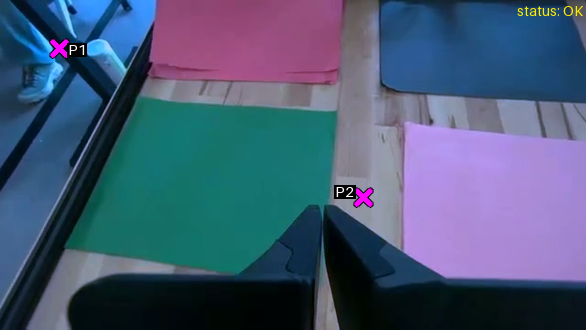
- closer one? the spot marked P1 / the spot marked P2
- The spot marked P2.
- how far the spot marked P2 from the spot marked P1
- It comes to 136.4 centimeters.
